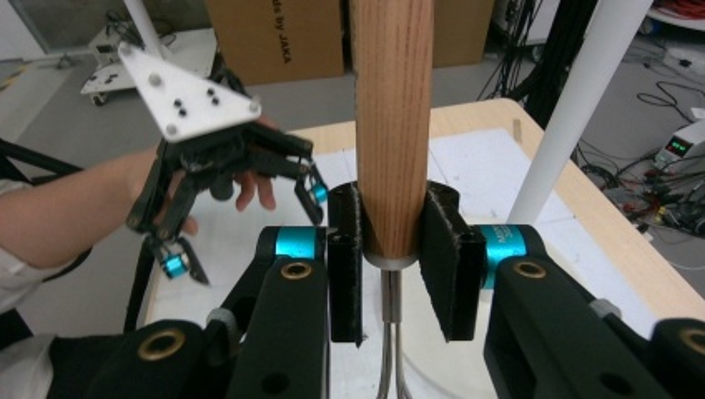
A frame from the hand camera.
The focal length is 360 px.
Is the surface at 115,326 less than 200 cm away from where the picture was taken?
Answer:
Yes
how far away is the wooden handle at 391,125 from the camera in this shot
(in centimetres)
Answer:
The camera sees the wooden handle at 391,125 at a depth of 7.8 cm.
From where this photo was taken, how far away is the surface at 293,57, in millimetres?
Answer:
The camera is separated from the surface at 293,57 by 1932 mm.
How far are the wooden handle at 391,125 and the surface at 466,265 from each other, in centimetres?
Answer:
The distance of the wooden handle at 391,125 from the surface at 466,265 is about 3.3 cm.
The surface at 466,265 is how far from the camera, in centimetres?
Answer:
The surface at 466,265 appears at a camera distance of 7.2 cm.
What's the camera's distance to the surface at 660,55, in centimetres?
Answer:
The surface at 660,55 is at a depth of 202.2 cm.
